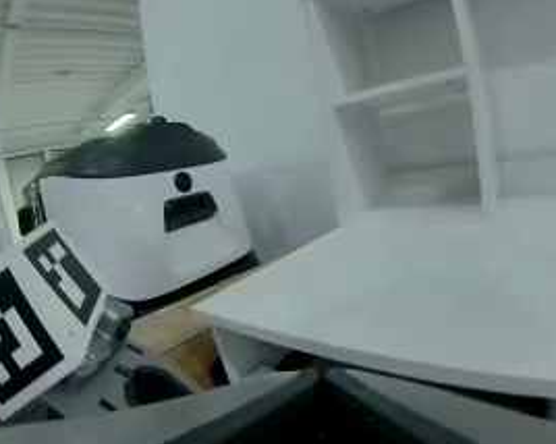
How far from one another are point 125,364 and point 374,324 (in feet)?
0.65

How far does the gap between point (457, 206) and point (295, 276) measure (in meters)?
0.40

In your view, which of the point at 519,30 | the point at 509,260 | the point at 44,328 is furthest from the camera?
the point at 519,30

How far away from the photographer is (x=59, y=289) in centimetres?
15.3

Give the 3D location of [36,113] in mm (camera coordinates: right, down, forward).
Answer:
(-3465, -1523, 3824)

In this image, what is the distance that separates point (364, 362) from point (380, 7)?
2.462 feet

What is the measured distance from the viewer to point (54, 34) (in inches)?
88.25

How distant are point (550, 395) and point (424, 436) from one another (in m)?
0.16

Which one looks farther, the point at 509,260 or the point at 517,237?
the point at 517,237

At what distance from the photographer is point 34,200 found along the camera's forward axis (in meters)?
0.75

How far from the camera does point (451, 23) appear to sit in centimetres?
55.8

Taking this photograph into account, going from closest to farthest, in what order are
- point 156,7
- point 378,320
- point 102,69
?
point 378,320 → point 156,7 → point 102,69

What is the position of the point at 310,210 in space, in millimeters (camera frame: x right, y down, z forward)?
(102, -37, 991)

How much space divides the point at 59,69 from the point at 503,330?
414.8cm

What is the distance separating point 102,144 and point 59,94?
401.4 centimetres

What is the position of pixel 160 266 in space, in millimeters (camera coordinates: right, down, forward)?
(-277, 104, 720)

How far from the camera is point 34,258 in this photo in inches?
5.88

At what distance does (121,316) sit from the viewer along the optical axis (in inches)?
7.42

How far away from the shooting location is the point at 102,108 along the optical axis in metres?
4.42

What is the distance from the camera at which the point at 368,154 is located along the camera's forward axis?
2.219 feet

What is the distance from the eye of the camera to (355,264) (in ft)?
1.32

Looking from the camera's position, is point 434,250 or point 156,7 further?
point 156,7

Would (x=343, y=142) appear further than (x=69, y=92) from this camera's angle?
No
